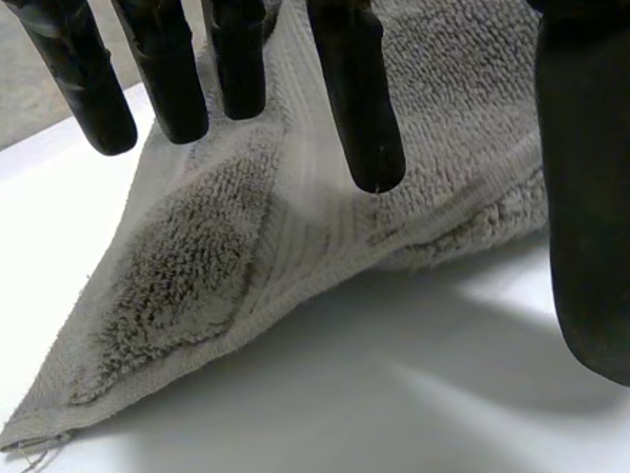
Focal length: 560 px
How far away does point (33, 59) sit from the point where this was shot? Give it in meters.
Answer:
0.545m
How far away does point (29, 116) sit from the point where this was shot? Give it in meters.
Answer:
0.554m
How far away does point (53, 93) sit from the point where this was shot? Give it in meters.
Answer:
0.560m
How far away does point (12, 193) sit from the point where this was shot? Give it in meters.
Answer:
0.443m
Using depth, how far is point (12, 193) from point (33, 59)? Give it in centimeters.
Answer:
17.0cm
